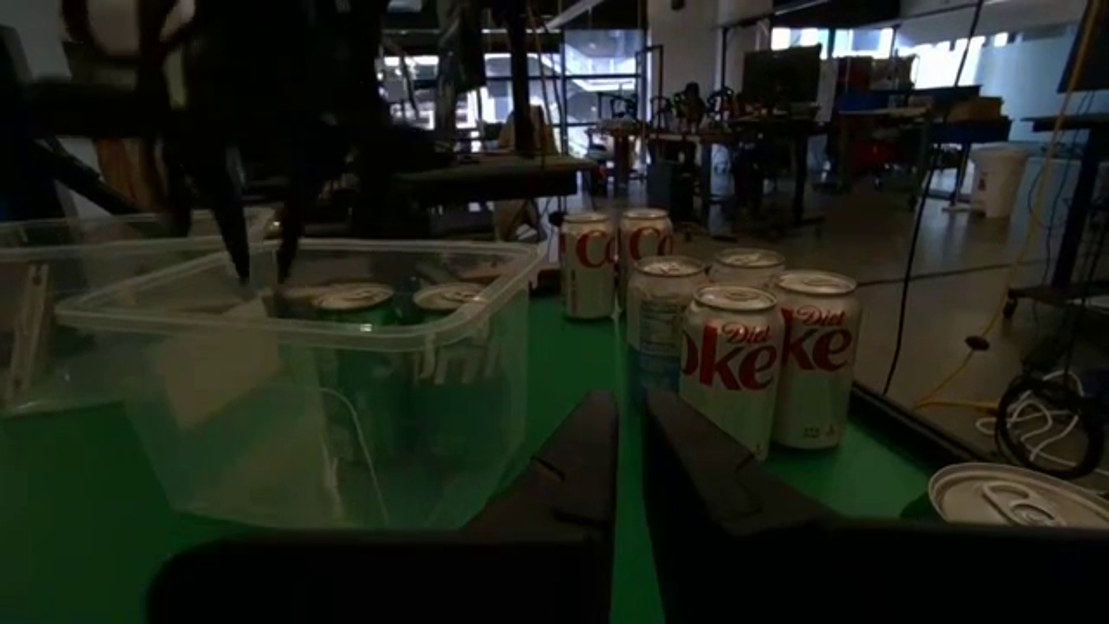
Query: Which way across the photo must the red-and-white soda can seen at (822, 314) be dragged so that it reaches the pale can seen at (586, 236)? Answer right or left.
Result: Left
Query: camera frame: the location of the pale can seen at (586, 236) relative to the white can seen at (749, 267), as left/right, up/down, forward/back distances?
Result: 0.116m to the left; 0.052m up; 0.207m forward
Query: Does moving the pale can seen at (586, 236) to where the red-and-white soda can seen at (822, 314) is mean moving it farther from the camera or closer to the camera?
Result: Closer
